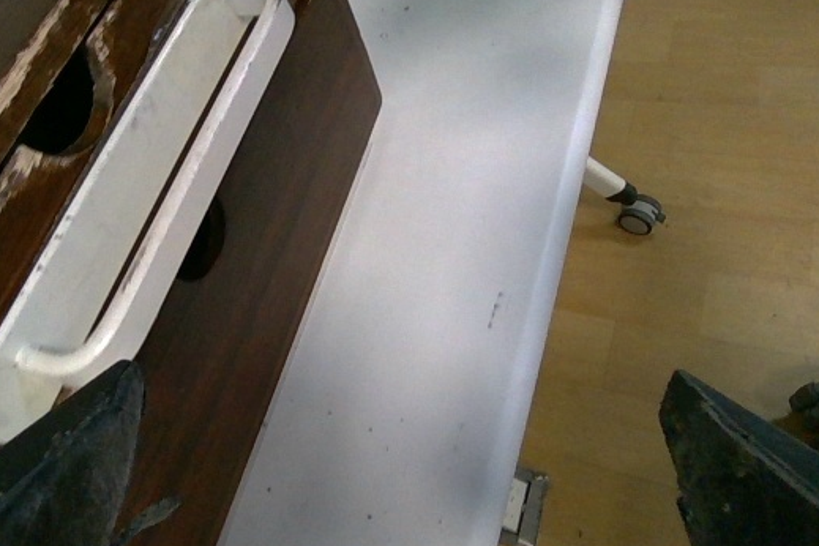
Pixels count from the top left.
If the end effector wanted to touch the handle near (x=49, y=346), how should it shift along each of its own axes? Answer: 9.3 cm to the left, then 4.2 cm down, then 7.0 cm forward
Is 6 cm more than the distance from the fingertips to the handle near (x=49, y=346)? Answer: no
